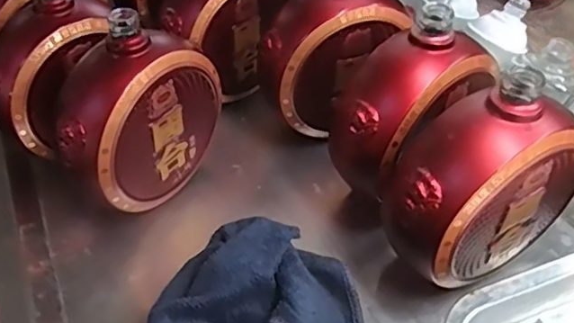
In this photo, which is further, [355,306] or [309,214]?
[309,214]

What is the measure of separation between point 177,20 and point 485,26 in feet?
0.912

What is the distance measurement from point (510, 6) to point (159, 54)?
31.5 cm

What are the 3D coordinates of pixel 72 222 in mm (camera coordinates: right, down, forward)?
(-175, 50, 455)

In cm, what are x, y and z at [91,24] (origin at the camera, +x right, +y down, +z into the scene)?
(-15.2, -10.6, 43.0)

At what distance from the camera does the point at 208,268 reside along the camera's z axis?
35.7cm

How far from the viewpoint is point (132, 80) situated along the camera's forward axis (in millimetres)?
375

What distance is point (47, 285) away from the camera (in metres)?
0.406

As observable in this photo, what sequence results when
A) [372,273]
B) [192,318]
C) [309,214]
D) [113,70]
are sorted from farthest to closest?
[309,214]
[372,273]
[113,70]
[192,318]

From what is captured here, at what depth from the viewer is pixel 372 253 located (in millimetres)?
442

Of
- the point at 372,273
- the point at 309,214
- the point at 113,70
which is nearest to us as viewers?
the point at 113,70

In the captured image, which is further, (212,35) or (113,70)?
(212,35)

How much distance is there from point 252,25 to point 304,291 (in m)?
0.258

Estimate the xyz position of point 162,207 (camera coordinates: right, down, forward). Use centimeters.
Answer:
(-10.6, 3.9, 47.8)

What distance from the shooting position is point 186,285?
1.188 ft

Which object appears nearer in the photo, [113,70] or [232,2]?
[113,70]

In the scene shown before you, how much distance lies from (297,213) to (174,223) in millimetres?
103

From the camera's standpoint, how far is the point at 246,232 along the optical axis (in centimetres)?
36.4

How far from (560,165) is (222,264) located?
0.213 metres

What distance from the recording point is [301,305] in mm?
348

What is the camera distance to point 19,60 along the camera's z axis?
1.369 ft

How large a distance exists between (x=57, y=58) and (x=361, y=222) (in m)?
0.271

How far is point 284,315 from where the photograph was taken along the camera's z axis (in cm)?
34.1
